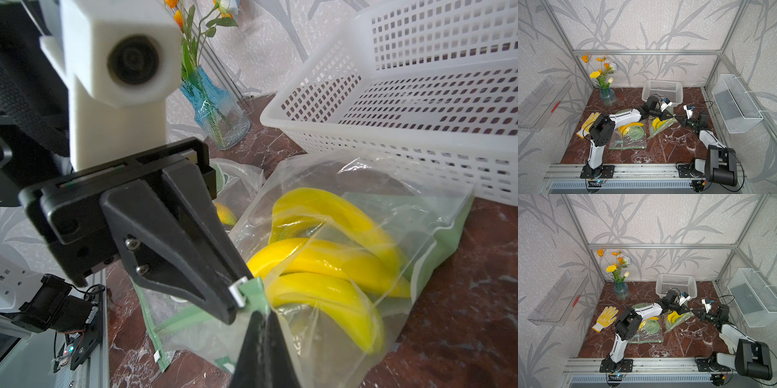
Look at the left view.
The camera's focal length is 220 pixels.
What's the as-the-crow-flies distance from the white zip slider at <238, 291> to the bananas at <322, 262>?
10.6 cm or so.
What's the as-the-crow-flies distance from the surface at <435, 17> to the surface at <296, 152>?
26.1 cm or so.
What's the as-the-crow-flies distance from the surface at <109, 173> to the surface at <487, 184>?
27.0 cm or so.
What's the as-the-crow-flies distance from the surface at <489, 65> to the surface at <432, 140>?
24.9 cm or so.
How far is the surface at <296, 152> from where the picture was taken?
42.9 cm from the camera.
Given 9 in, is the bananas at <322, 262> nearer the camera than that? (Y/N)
Y.
